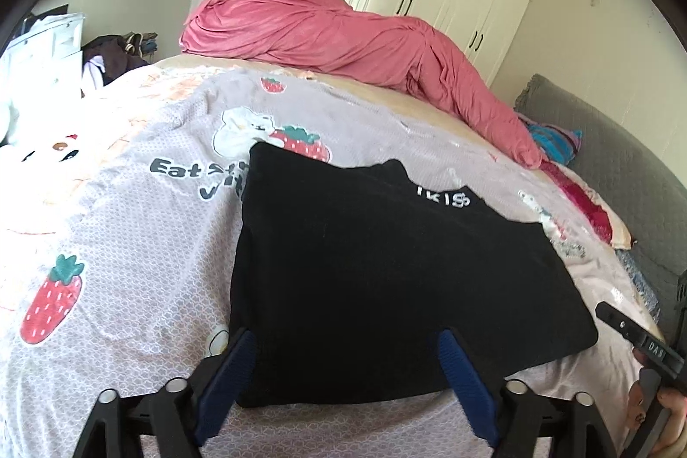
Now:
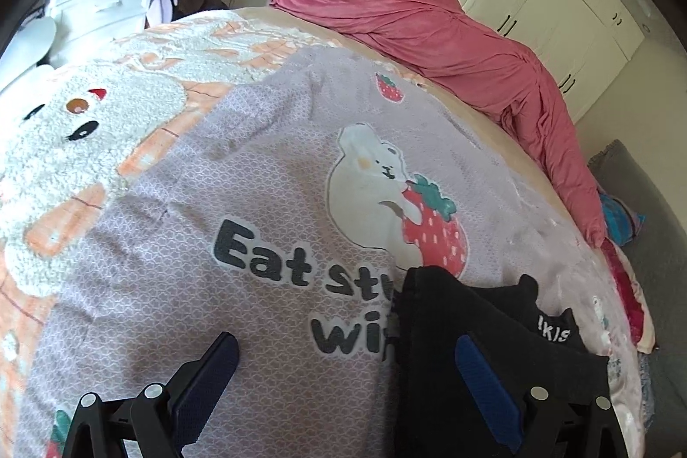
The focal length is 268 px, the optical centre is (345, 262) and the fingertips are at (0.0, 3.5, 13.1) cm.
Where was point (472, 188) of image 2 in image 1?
[341, 126]
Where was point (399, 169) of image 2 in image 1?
[270, 125]
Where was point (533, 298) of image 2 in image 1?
[402, 175]
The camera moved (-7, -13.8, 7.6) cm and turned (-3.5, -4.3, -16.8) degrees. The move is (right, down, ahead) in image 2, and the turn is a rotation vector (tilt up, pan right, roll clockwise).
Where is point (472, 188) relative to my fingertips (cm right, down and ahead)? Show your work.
Match in image 1: (341, 126)
Lens distortion: too large to triangulate
Depth by eye ≈ 29.8 cm
Right of the camera ≈ 15.9 cm
Down from the camera ≈ -9.1 cm
From the fingertips = (right, down, depth) - fingertips = (15.9, -9.1, 29.8) - (0.0, 3.5, 13.1) = (15.9, -12.6, 16.7) cm
Between the fingers? no
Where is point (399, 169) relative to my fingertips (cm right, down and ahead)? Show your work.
Match in image 1: (270, 125)
Lens distortion: too large to triangulate
Depth by eye ≈ 24.0 cm
Right of the camera ≈ 5.2 cm
Down from the camera ≈ -8.8 cm
From the fingertips = (right, down, depth) - fingertips = (5.2, -8.8, 24.0) - (0.0, 3.5, 13.1) = (5.2, -12.3, 10.9) cm
Between the fingers? no
